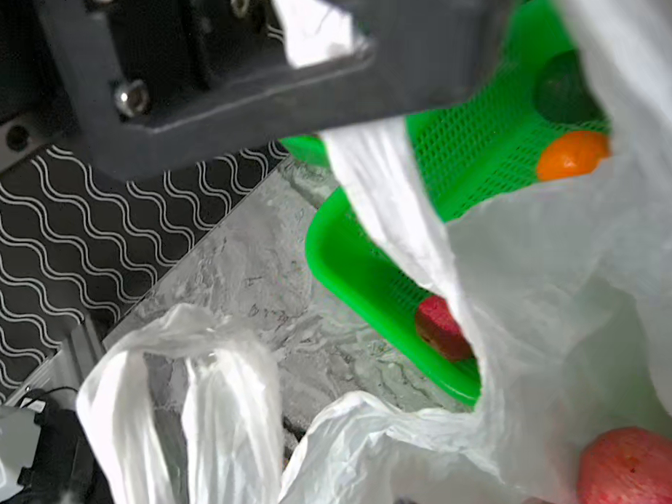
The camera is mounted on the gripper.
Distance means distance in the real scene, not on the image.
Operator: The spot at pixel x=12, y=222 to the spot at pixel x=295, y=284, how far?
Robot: Around 37.8 centimeters, point to point.
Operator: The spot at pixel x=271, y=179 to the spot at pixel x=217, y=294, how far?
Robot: Around 18.8 centimeters, point to point.
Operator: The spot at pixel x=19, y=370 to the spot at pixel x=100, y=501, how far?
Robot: Around 34.3 centimeters, point to point.
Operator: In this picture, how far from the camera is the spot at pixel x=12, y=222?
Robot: Depth: 57.0 centimeters.
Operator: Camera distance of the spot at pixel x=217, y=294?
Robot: That's 62.1 centimeters.
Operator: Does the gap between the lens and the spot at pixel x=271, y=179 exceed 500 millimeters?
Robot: yes
